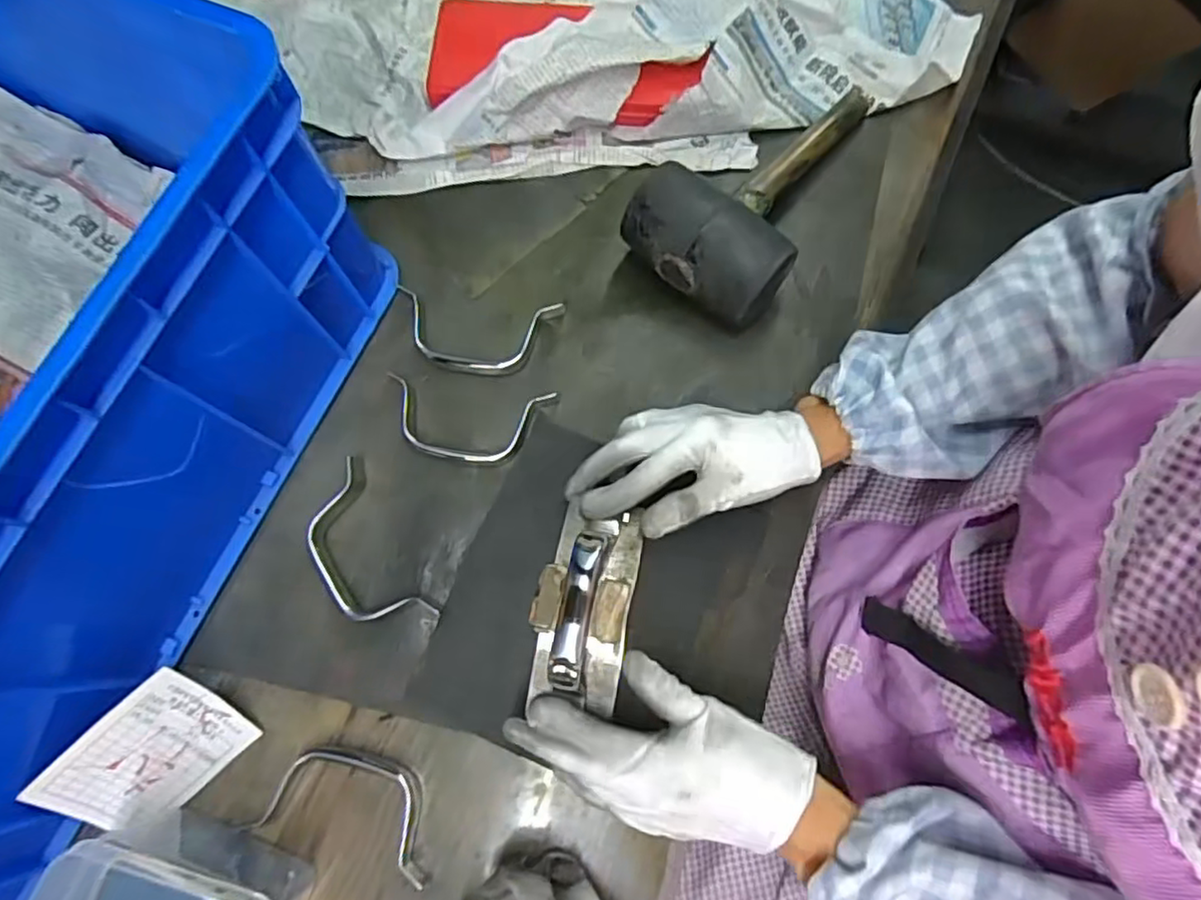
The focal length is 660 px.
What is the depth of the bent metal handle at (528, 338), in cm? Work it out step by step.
Endpoints: (398, 289), (565, 308)
Actual size ≈ 12.5 cm
Size in pixels = √((565 − 398)² + (308 − 289)²) = 168 px
Depth = focal length × actual size / size in pixels = 660 × 12.5 / 168 = 49.1 cm
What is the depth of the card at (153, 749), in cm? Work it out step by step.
Endpoints: (16, 799), (262, 732)
Actual size ≈ 15.4 cm
Size in pixels = √((262 − 16)² + (799 − 732)²) = 255 px
Depth = focal length × actual size / size in pixels = 660 × 15.4 / 255 = 39.9 cm
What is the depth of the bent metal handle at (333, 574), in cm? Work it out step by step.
Endpoints: (353, 456), (438, 617)
Actual size ≈ 12.2 cm
Size in pixels = √((438 − 353)² + (617 − 456)²) = 182 px
Depth = focal length × actual size / size in pixels = 660 × 12.2 / 182 = 44.2 cm
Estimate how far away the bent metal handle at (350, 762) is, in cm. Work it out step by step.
Endpoints: (240, 823), (424, 888)
Actual size ≈ 11.9 cm
Size in pixels = √((424 − 240)² + (888 − 823)²) = 195 px
Depth = focal length × actual size / size in pixels = 660 × 11.9 / 195 = 40.3 cm
